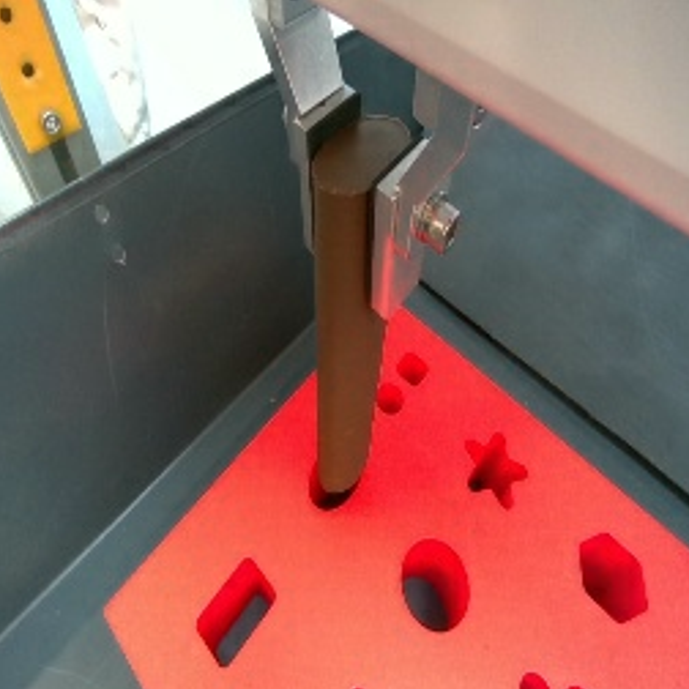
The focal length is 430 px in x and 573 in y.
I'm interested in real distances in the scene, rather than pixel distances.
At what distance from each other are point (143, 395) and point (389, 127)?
8.43 inches

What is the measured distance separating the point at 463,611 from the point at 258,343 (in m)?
0.200

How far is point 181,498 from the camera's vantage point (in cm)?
28.7

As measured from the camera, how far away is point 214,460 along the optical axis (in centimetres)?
30.2

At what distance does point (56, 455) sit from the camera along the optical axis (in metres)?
0.240

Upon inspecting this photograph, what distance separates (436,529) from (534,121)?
0.636 feet

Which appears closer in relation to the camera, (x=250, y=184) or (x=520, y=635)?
(x=520, y=635)

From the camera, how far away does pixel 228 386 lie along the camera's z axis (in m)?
0.320

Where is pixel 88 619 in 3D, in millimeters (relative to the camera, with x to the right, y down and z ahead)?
(-152, 123, 249)

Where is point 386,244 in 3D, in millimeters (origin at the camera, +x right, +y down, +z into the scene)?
(12, -21, 122)

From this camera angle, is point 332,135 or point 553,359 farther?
point 553,359

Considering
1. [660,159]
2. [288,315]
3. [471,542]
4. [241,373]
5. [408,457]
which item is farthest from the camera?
[288,315]

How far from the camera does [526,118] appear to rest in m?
0.074

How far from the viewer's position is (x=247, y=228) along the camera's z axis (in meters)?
0.297

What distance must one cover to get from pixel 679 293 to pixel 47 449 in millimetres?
414

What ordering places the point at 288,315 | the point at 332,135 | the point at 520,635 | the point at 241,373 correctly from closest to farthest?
the point at 332,135 < the point at 520,635 < the point at 241,373 < the point at 288,315

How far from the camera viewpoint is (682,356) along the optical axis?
0.300m

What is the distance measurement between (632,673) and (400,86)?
0.345m

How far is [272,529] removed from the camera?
23.1 centimetres

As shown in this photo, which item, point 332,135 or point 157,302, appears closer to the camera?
point 332,135

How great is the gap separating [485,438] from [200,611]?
0.580ft

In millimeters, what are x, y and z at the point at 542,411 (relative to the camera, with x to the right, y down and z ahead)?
(156, 40, 336)

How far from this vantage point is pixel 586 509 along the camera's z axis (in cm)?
24.5
